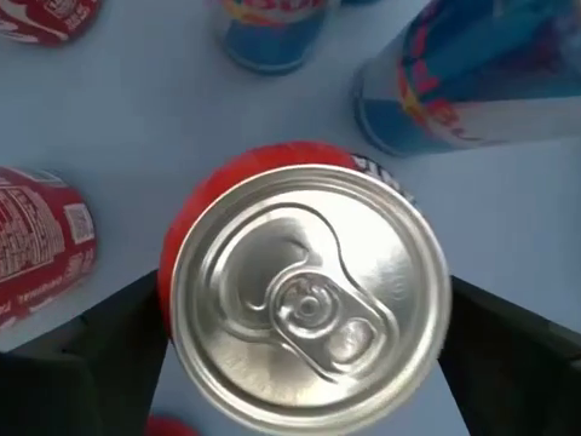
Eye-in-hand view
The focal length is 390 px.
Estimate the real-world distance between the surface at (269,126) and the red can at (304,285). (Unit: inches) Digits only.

4.9

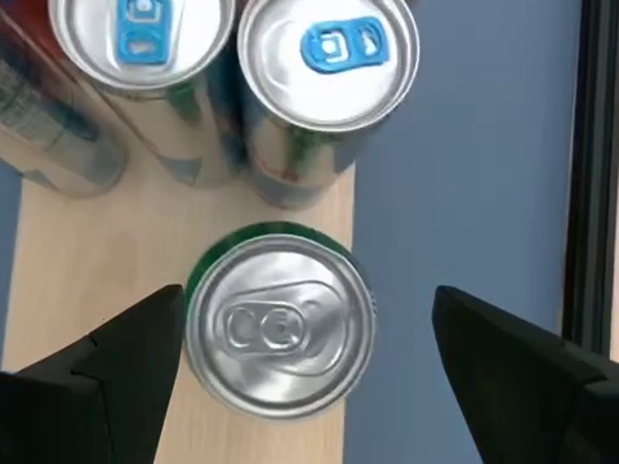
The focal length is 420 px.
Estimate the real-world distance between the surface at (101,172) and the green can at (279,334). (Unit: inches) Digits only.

5.9

